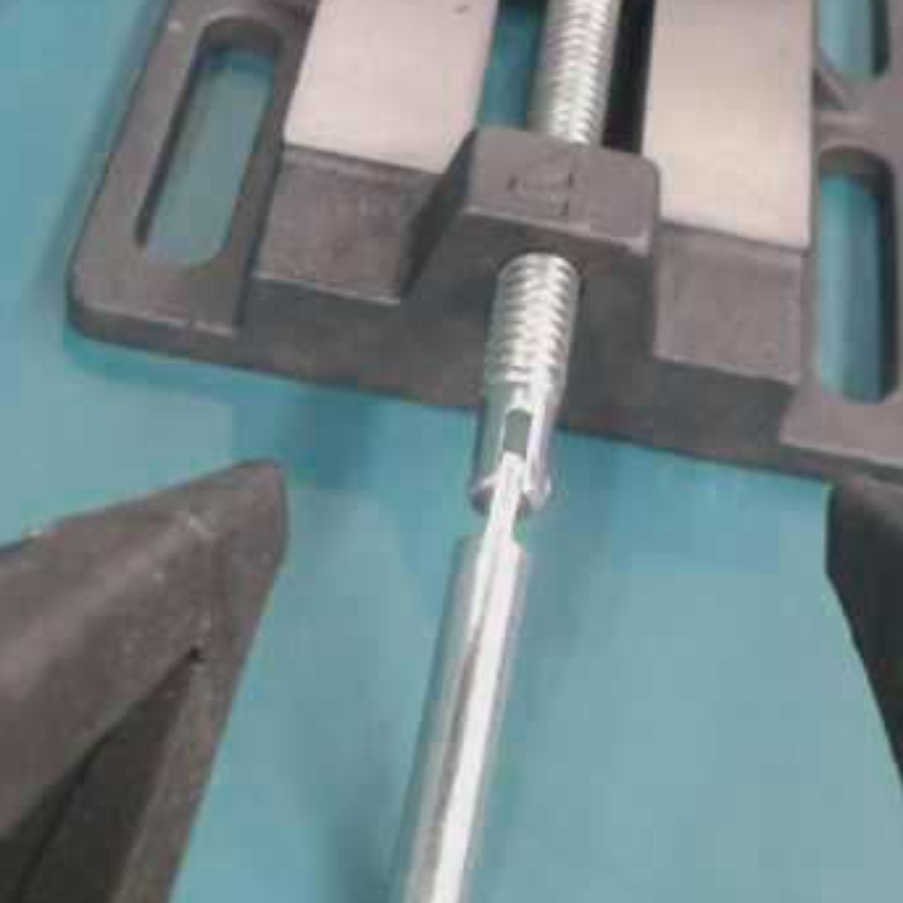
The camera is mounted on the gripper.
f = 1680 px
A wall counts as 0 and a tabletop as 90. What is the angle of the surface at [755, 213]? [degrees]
89 deg.

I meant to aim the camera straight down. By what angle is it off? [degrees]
35 deg.

